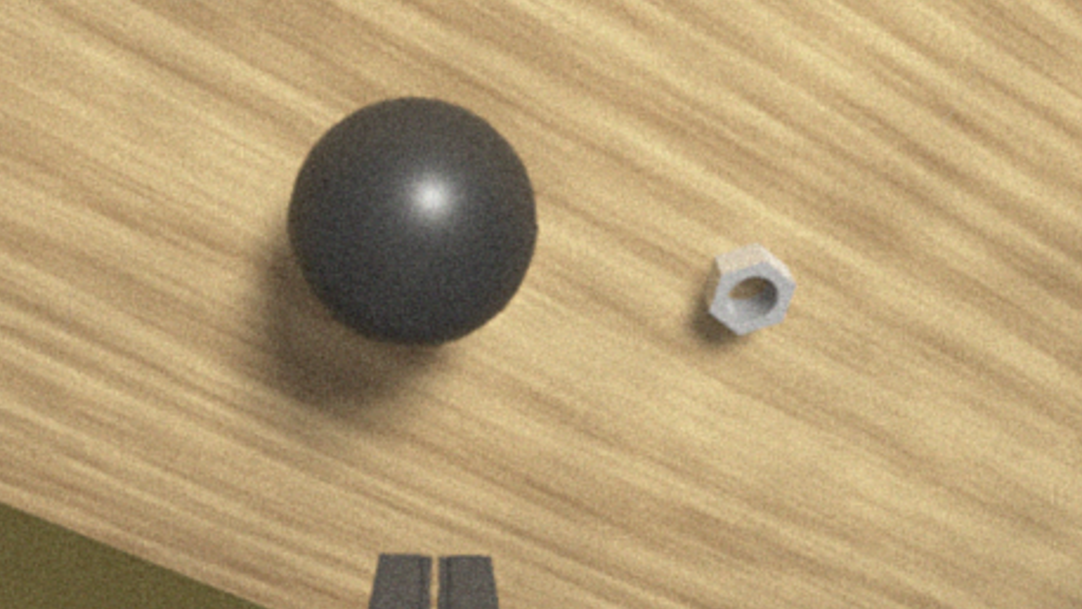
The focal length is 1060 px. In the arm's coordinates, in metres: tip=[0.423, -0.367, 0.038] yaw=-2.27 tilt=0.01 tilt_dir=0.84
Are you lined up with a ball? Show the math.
Ball: at (412, 223)
Going straight down, the gripper lands at: (447, 234)
Error right in the picture ~ -0.008 m
Error up in the picture ~ 0.003 m
Picture right, in the arm's axes = (cos(yaw), sin(yaw)) = (cos(-2.27), sin(-2.27)) = (-0.644, -0.765)
Picture up, in the arm's axes = (-sin(yaw), cos(yaw)) = (0.765, -0.644)
Move = error right * picture right + error up * picture up = -0.008 * (-0.644, -0.765) + 0.003 * (0.765, -0.644) = (0.007, 0.004) m
New position = tip + move = (0.423, -0.367) + (0.007, 0.004) = (0.430, -0.363) m
Distance to move = sqrt(0.007**2 + 0.004**2) = 0.008 m
Lined up (within 0.02 m)? 0.008 < 0.02, so yes
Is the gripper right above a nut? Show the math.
Nut: at (759, 305)
Going straight down, the gripper lands at: (447, 234)
Error right in the picture ~ 0.082 m
Error up in the picture ~ -0.043 m
Picture right, in the arm's axes = (cos(yaw), sin(yaw)) = (cos(-2.27), sin(-2.27)) = (-0.644, -0.765)
Picture up, in the arm's axes = (-sin(yaw), cos(yaw)) = (0.765, -0.644)
Move = error right * picture right + error up * picture up = 0.082 * (-0.644, -0.765) + (-0.043) * (0.765, -0.644) = (-0.086, -0.035) m
New position = tip + move = (0.423, -0.367) + (-0.086, -0.035) = (0.337, -0.402) m
Distance to move = sqrt((-0.086)**2 + (-0.035)**2) = 0.093 m
Lined up (within 0.02 m)? 0.093 >= 0.02, so no
